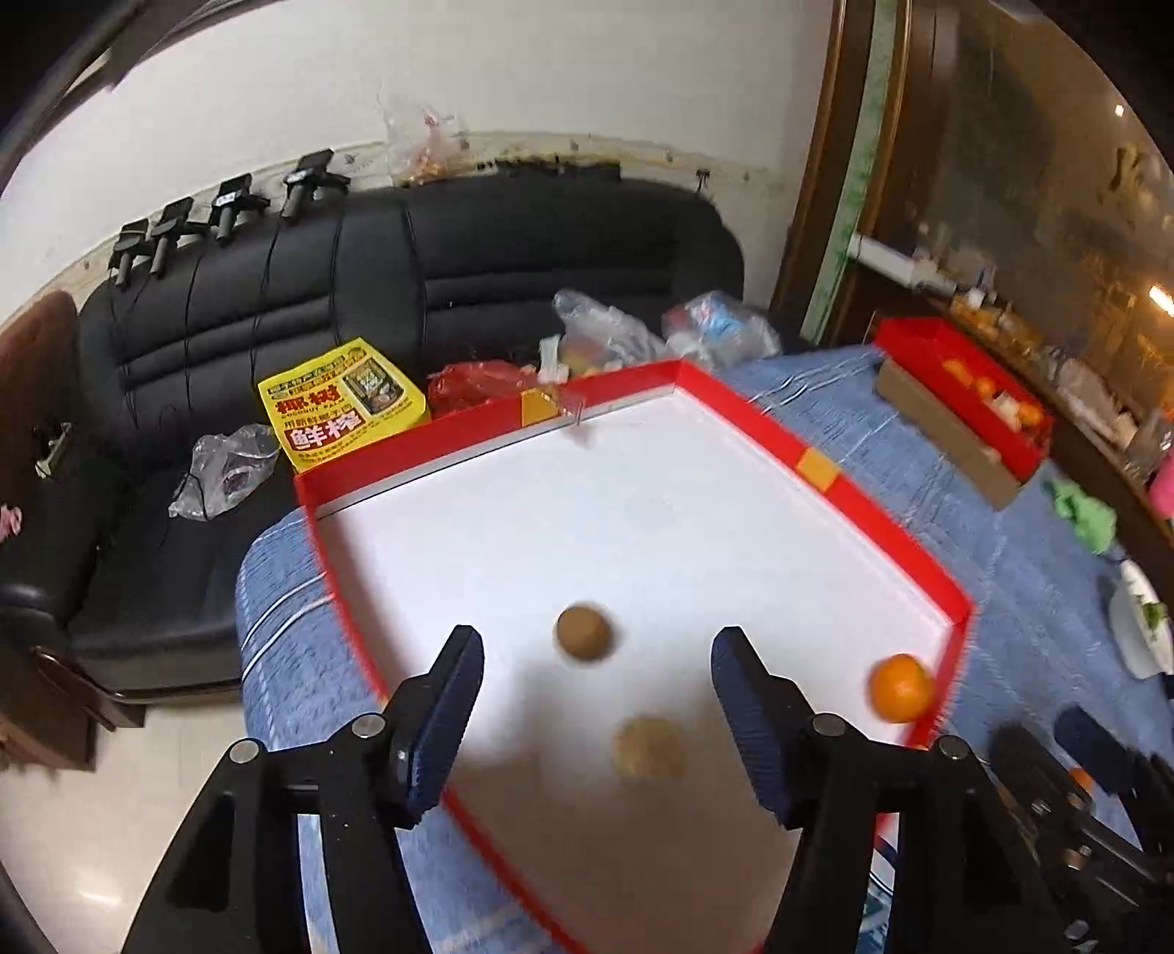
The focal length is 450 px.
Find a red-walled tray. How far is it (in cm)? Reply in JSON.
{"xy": [874, 507], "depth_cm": 23.6}
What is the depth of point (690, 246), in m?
1.009
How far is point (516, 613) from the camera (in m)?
0.180
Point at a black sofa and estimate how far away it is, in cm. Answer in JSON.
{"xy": [367, 294], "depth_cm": 78.6}
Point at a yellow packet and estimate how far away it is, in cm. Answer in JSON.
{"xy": [342, 412], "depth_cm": 62.4}
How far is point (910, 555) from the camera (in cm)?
22.2
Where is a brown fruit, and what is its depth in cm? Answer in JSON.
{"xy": [584, 635], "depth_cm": 15.6}
